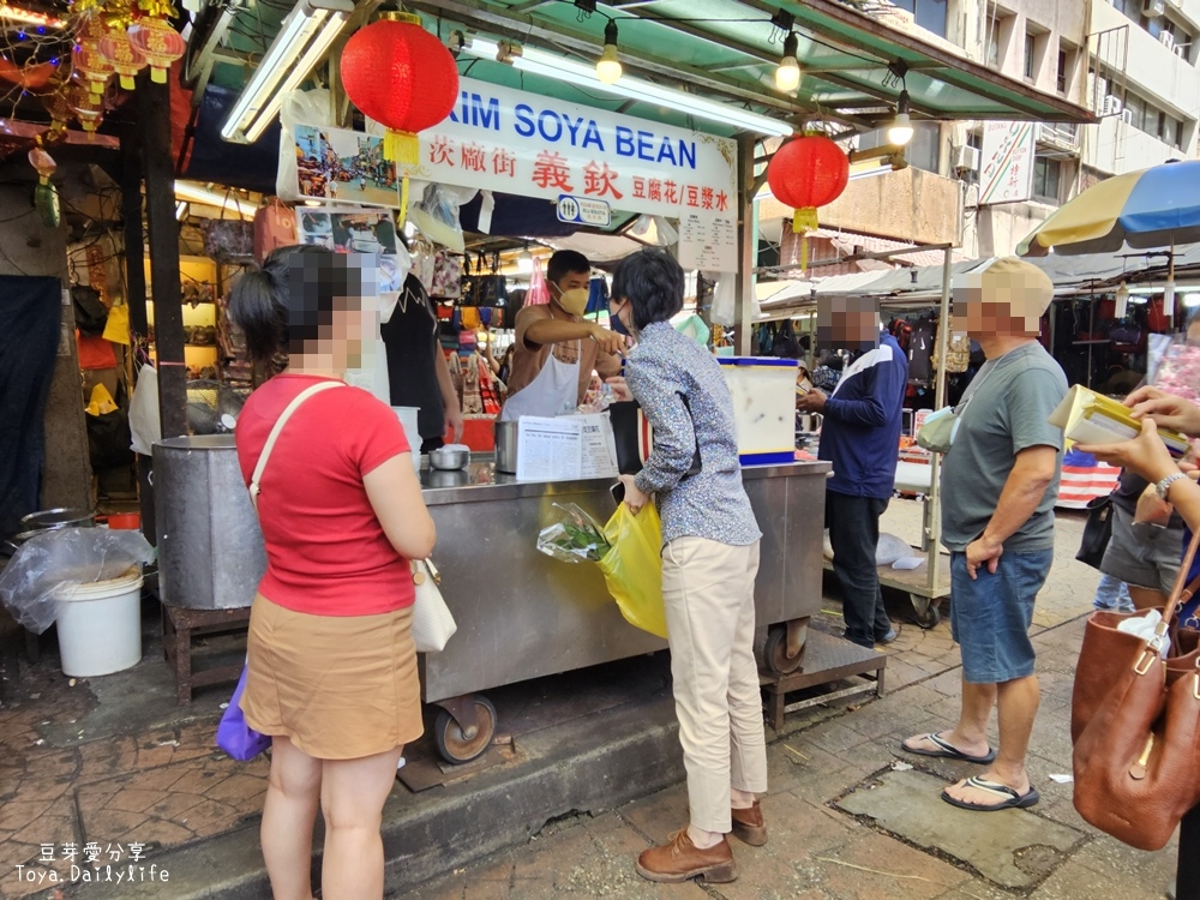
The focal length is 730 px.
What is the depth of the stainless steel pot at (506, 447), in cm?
345.5
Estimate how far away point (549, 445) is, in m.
3.307
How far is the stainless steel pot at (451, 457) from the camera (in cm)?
339.1
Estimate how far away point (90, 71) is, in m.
3.684
